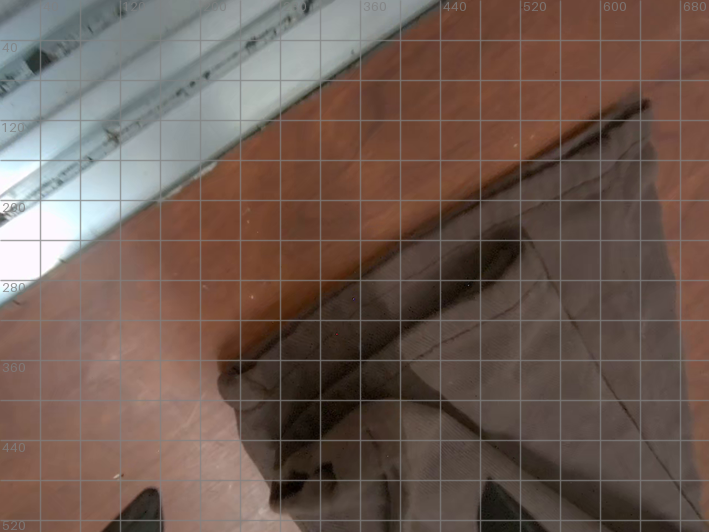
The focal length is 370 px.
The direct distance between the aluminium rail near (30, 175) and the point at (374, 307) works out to 13.5 cm.
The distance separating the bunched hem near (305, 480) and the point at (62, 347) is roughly 10.4 cm.
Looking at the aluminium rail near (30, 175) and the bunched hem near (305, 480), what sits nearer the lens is the aluminium rail.
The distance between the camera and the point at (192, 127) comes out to 13.4 cm.
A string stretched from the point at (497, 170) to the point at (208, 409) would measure 15.5 cm.
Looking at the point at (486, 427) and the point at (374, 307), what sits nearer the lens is the point at (374, 307).
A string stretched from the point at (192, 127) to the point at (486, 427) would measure 18.6 cm.
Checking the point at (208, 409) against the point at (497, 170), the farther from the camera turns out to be the point at (497, 170).
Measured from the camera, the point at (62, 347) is 12.5 cm away.
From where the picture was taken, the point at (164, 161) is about 13.3 cm away.
